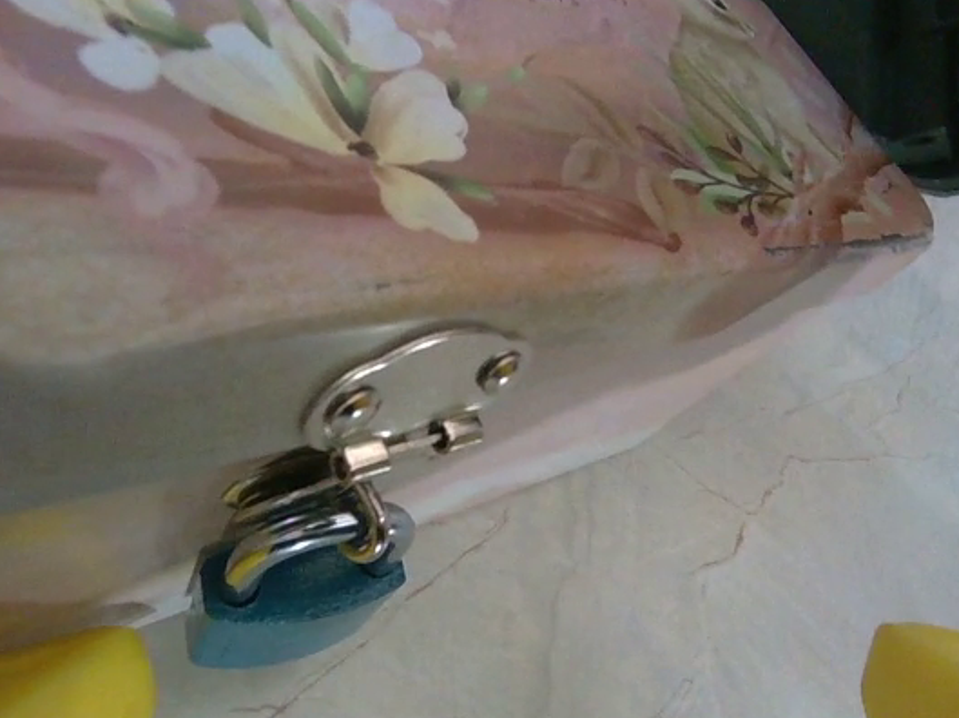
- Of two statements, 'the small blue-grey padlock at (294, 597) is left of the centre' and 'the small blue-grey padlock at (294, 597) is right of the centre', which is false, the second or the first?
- The second.
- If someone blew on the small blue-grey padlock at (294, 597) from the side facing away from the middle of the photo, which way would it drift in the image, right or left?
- Right.
